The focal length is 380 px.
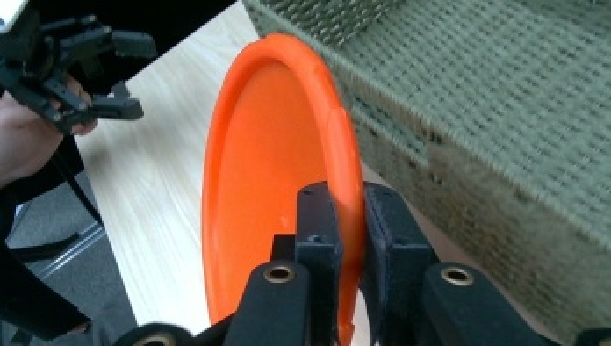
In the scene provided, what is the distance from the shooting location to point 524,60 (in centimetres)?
34.4

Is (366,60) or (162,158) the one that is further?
(162,158)

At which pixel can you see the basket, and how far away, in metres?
(550, 106), 0.311 metres

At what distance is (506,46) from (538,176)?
0.14m

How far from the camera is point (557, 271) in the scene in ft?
0.60

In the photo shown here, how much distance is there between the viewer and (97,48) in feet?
1.27

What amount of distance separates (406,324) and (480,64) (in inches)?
13.54

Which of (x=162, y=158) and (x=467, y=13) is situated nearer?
(x=467, y=13)

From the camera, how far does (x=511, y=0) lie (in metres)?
0.39

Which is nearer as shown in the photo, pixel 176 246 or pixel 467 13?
pixel 176 246

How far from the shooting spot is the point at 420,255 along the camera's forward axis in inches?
2.80

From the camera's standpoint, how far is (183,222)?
0.38m

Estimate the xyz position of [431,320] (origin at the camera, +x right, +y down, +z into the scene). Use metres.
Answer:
(0.021, 0.025, 0.064)

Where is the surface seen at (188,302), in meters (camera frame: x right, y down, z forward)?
(-0.102, 0.114, 0.330)

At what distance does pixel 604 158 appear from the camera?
274 mm

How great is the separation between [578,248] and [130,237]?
15.04 inches

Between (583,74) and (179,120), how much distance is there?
0.42 m

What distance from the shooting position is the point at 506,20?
1.232 ft
